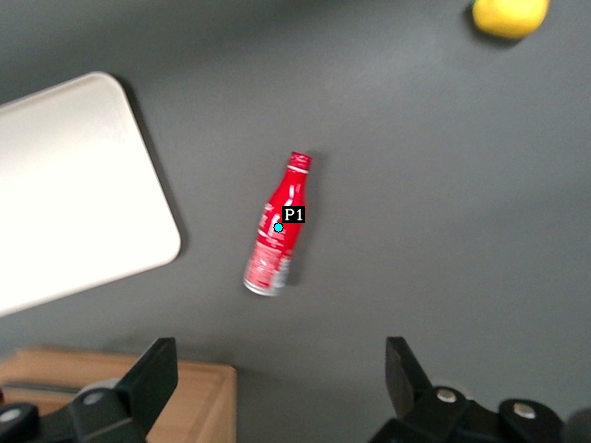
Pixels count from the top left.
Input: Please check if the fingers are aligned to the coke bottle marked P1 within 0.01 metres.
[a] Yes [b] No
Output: b
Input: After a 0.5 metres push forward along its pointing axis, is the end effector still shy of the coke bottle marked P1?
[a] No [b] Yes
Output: a
